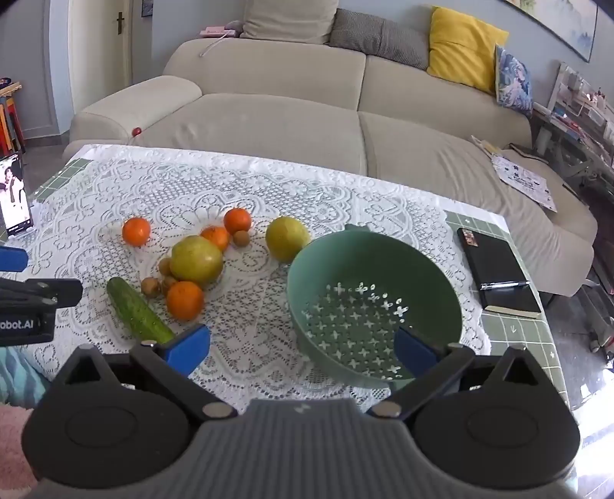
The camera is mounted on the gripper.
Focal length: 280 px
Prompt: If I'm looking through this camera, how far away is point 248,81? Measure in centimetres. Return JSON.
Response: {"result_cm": 113.1}

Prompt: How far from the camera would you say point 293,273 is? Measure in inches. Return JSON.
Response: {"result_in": 12.0}

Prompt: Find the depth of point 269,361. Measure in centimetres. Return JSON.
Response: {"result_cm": 30.5}

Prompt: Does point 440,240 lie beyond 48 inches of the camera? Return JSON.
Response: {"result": false}

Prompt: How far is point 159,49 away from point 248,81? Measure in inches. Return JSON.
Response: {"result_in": 28.9}

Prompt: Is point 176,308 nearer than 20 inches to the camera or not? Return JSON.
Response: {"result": true}

